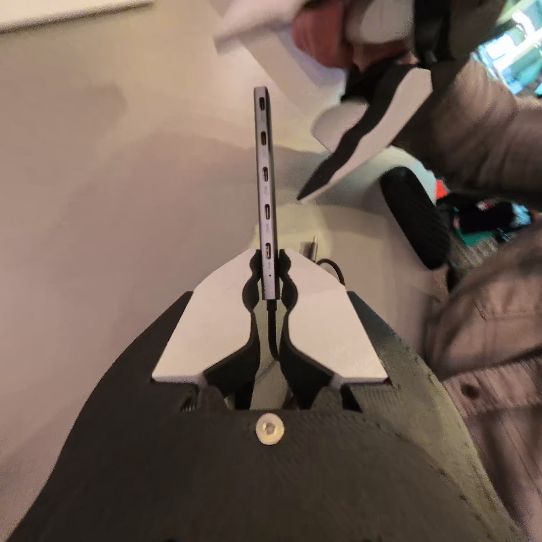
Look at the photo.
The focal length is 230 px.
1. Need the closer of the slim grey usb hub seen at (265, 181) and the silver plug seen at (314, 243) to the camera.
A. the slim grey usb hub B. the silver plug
A
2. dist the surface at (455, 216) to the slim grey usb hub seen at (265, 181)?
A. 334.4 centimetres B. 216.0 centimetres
A
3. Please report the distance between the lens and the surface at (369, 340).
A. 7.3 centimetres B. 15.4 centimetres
A
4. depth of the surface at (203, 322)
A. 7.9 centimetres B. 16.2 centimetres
A
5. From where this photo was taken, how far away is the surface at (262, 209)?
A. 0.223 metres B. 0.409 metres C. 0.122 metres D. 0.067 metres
C
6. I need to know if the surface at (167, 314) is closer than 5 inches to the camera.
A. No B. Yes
B
